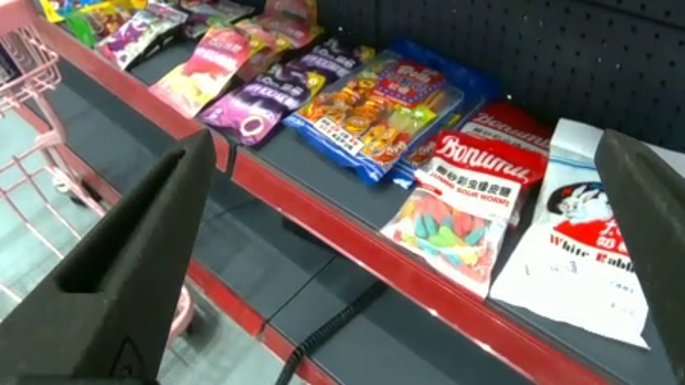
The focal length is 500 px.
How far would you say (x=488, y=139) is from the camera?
577mm

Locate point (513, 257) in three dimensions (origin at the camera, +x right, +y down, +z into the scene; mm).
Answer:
(171, 64, 497)

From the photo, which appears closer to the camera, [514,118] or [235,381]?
[514,118]

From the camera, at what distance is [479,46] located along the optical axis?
0.674m

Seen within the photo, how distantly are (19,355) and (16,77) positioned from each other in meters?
0.647

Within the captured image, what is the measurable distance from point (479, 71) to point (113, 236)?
67.2cm

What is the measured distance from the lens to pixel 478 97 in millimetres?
669

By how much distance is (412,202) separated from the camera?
55.5 cm

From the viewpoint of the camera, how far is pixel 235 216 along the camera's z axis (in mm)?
1122

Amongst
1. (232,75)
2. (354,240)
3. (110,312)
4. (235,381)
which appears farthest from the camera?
(235,381)

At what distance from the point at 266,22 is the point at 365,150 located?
38.5 centimetres

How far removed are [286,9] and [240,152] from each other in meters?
0.352

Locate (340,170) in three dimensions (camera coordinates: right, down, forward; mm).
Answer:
(0, -27, 612)

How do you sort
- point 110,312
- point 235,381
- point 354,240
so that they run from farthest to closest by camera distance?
point 235,381 → point 354,240 → point 110,312

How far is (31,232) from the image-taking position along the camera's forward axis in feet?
4.171

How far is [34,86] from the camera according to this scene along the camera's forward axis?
591mm

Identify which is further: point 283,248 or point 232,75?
point 283,248

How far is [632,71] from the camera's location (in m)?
0.556

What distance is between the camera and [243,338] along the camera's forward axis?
3.415 feet

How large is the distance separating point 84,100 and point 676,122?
1439mm

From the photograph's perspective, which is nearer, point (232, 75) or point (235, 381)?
point (232, 75)

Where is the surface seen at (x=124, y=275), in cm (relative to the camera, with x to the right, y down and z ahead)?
(-3.5, 1.3, 8.4)

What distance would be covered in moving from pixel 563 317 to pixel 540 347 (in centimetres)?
3.5
